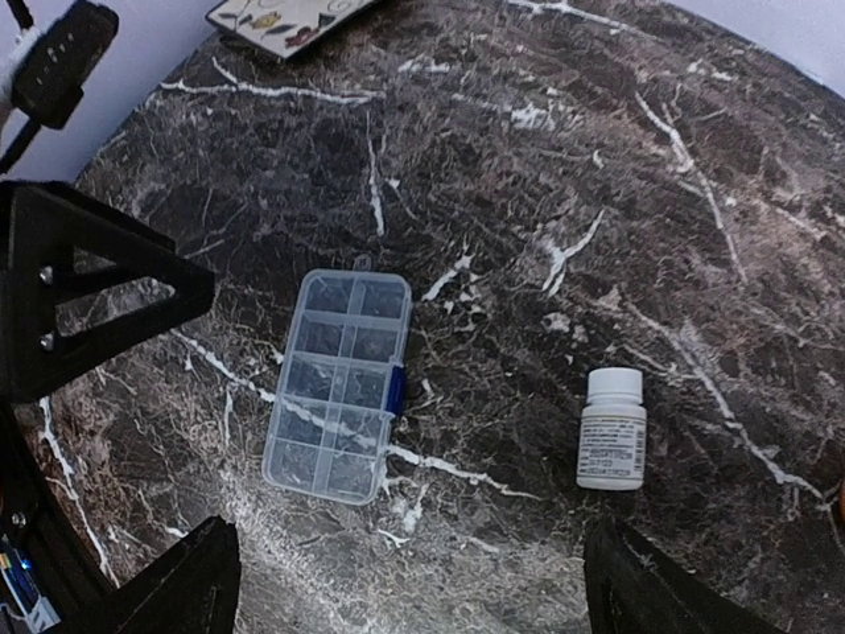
Q: If the wrist turned the camera toward the white cap at 609,383, would it be turning right or left?
A: right
Q: If the white pill bottle at 611,448 were moved across to the opposite side of the gripper, which way would it go in the image, right or left?
A: left
